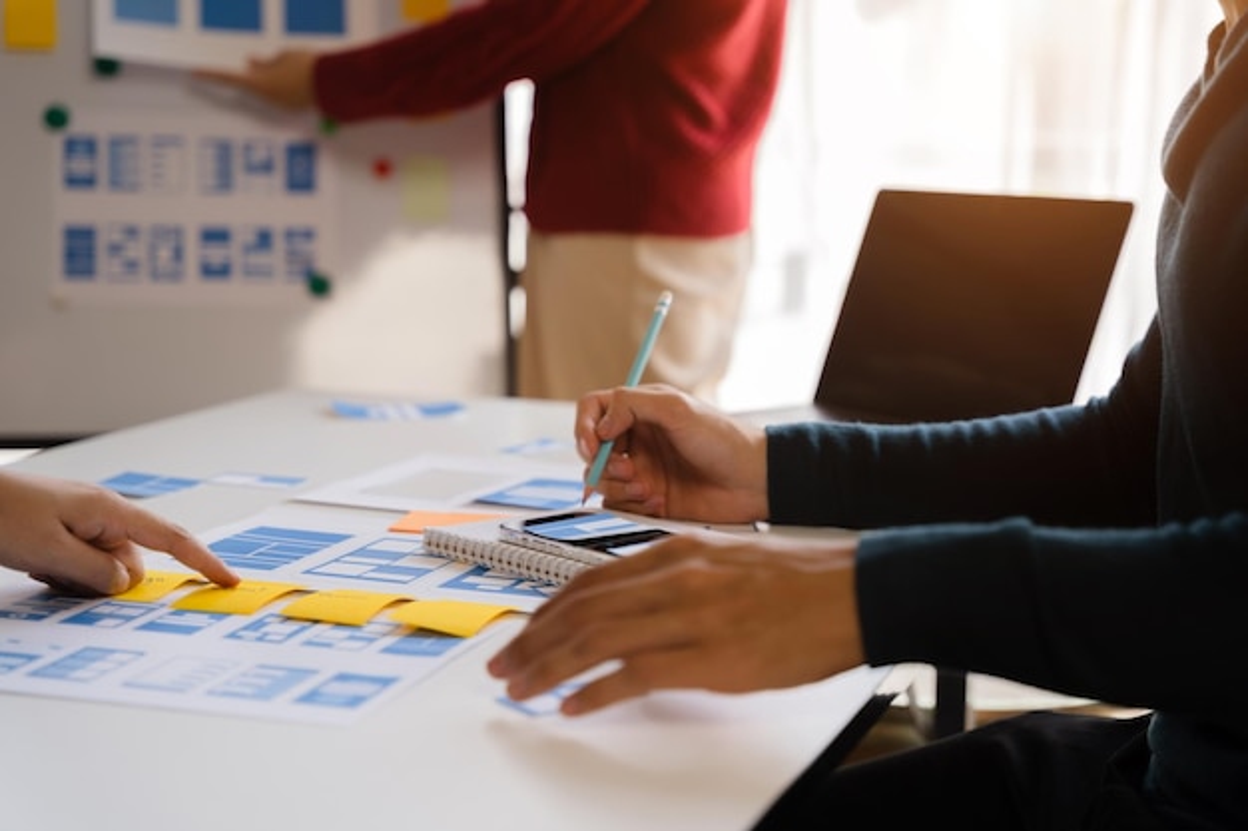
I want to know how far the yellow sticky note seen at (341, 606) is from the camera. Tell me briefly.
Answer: Close to 5.3 ft.
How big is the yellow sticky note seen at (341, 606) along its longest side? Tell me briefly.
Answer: Roughly 0.3 ft at its longest.
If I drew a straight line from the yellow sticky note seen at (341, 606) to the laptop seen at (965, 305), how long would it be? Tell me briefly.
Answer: About 3.0 ft apart.
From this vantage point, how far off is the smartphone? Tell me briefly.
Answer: I'd estimate 5.7 ft.
